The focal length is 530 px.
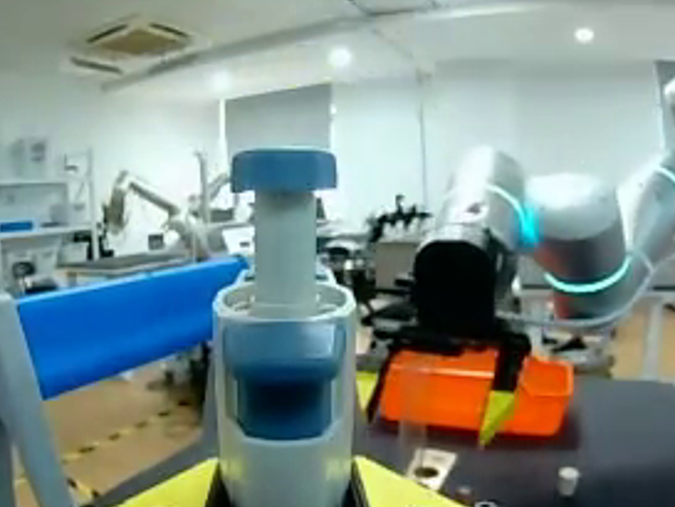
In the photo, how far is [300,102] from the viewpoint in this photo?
242.81 inches

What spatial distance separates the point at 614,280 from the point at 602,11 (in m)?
3.848

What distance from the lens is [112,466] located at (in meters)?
1.997

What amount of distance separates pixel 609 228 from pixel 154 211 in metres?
5.458

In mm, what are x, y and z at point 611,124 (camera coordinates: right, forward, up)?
(2878, 4829, 1333)

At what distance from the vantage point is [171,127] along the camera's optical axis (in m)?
6.202

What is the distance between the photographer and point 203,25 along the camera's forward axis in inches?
157.48

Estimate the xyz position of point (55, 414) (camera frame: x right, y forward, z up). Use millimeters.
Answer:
(-1548, 2514, -896)

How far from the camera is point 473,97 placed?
17.563ft

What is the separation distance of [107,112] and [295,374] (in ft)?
19.623

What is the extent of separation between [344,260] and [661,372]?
219.9 centimetres

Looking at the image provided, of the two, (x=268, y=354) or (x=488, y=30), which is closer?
(x=268, y=354)

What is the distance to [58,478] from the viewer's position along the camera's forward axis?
0.895 feet

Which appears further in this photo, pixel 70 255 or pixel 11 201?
pixel 70 255

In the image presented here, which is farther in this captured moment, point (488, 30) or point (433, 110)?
point (433, 110)

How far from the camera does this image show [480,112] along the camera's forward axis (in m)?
5.333

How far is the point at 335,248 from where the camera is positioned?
2959mm

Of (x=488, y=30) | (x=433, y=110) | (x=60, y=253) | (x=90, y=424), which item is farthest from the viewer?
(x=433, y=110)

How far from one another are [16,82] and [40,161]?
0.879 m

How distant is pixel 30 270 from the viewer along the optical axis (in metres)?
4.157

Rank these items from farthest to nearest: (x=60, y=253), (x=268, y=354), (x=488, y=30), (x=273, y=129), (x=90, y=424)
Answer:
(x=273, y=129), (x=60, y=253), (x=488, y=30), (x=90, y=424), (x=268, y=354)

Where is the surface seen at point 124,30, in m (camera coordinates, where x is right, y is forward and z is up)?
(-1.681, 3.738, 1.830)

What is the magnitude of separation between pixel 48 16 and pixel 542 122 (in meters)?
4.694
